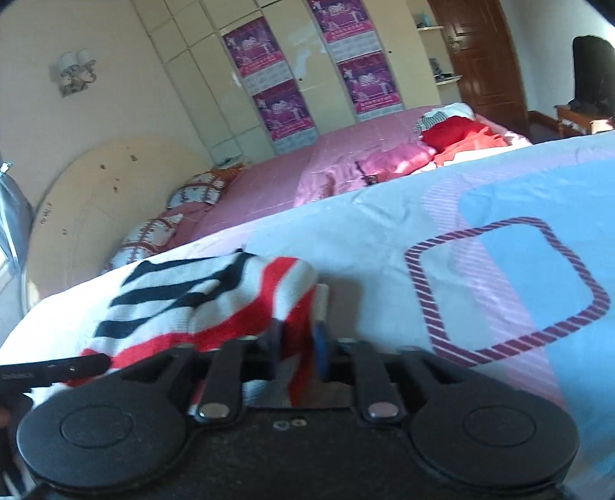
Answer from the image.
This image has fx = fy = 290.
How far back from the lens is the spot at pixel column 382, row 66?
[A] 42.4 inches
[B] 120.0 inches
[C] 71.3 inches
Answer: [C]
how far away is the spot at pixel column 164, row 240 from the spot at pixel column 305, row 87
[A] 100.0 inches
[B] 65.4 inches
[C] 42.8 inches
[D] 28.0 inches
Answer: [B]
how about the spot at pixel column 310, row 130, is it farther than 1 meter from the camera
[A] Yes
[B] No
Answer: [A]
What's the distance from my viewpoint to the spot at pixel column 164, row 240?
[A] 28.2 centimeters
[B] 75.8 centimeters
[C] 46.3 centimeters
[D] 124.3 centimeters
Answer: [D]
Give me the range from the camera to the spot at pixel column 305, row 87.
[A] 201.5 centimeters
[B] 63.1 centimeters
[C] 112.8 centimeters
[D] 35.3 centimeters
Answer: [A]
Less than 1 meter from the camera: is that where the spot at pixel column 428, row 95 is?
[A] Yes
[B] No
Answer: [B]
